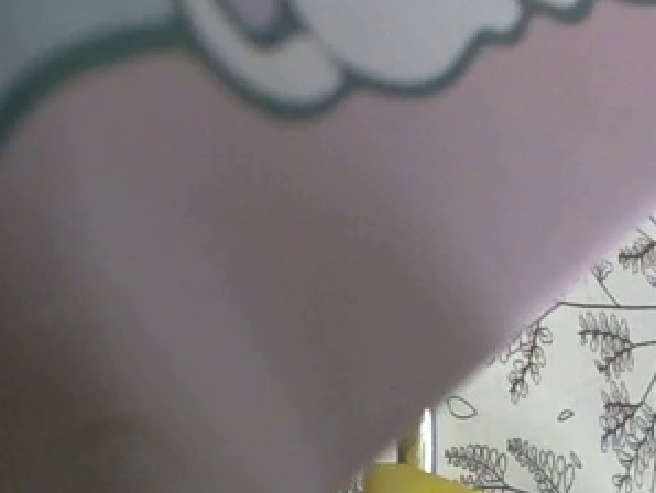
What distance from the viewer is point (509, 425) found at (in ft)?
0.491

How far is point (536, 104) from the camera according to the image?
37 mm

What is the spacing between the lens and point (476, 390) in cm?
14.6

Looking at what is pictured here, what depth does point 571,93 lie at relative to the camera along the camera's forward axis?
0.129 feet

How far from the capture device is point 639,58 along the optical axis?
44 mm
